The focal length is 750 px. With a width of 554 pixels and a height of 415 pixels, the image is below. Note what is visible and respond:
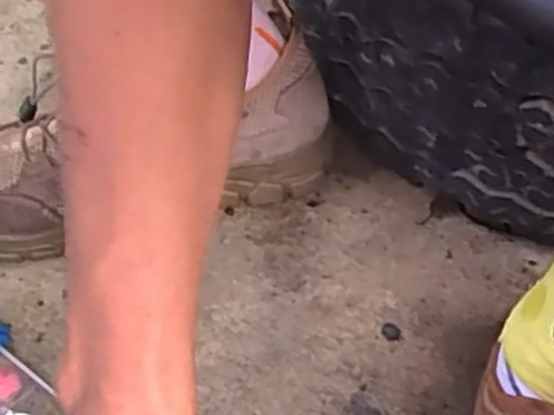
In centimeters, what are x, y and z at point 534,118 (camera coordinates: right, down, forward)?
(13.3, -4.5, 40.5)

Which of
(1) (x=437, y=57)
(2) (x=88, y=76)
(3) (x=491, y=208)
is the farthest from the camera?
(3) (x=491, y=208)

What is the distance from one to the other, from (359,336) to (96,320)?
0.682 ft

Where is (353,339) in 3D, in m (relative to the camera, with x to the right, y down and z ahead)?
(0.046, 0.080, 0.446)

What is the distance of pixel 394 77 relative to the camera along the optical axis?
0.455 metres

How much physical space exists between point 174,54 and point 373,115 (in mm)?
220

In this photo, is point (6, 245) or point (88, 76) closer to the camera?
point (88, 76)

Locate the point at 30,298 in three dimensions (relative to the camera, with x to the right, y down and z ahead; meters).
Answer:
(-0.160, 0.059, 0.471)

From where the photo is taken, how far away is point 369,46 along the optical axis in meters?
0.461

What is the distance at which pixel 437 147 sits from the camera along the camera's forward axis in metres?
0.458

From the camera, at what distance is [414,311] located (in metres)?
0.459

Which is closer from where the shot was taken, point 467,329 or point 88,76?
point 88,76

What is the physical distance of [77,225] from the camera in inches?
11.61

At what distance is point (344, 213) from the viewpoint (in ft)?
1.706

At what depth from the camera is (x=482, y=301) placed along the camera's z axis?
46.7cm

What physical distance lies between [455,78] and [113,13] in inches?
8.17

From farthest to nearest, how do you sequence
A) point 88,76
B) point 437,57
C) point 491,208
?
point 491,208
point 437,57
point 88,76

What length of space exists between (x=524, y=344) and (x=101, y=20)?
0.686ft

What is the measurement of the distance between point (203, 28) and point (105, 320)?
0.402 ft

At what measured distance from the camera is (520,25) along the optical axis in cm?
38.5

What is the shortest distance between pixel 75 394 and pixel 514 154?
0.275m

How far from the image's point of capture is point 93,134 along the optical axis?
29.4cm
